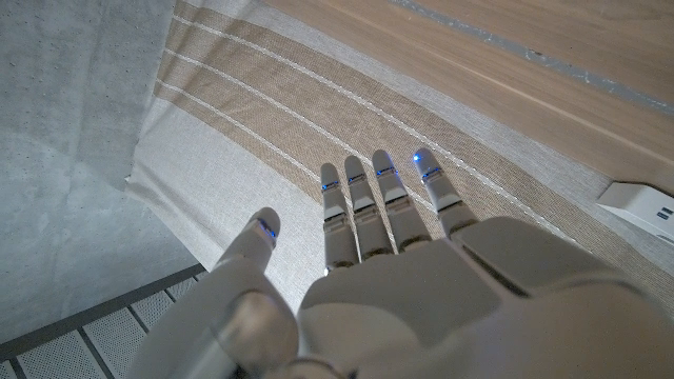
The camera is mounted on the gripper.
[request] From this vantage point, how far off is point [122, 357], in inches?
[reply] Around 42.9in.
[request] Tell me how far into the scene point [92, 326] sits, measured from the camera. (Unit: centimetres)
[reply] Around 112.9cm.
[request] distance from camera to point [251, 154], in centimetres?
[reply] Around 72.6cm.
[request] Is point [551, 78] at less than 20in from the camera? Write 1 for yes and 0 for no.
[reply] 1
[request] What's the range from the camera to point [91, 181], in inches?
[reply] Around 35.8in.
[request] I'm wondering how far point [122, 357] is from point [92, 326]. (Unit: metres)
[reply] Around 0.216m.
